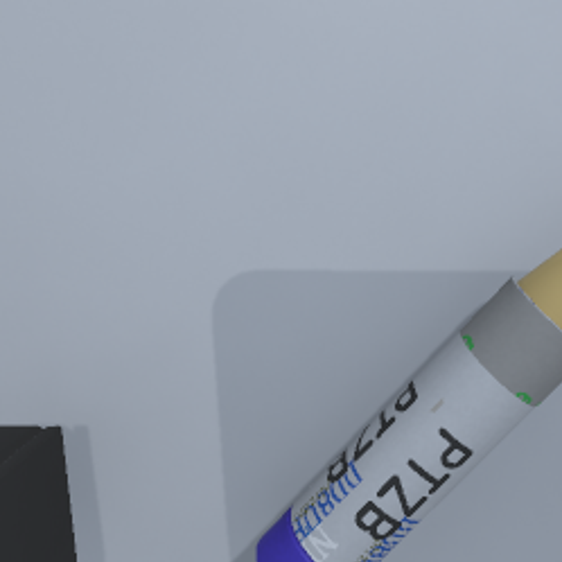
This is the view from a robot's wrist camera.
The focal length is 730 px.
Query: The marker at (470,398) is how far from the camera?
A. 10.1 cm
B. 15.4 cm
Result: A
Query: What distance separates the spot at pixel (104,64) from the camera?
A. 5.7 cm
B. 11.3 cm
Result: B
Query: Estimate, in the real 3D scene, the distance from the spot at pixel (382,156) to the marker at (470,398).
A. 2.0 cm
B. 3.8 cm
Result: B
Query: Determine whether the spot at pixel (466,57) is positioned farther from the camera than the spot at pixel (215,411).
A. No
B. Yes
Result: A
Query: What's the distance from my viewpoint to the spot at pixel (163,111)?
A. 24.8 cm
B. 11.4 cm
Result: B
Query: Depth reading at the spot at pixel (382,156)?
A. 11.0 cm
B. 5.9 cm
Result: A
Query: Estimate depth: the spot at pixel (448,506).
A. 12.4 cm
B. 20.2 cm
Result: A
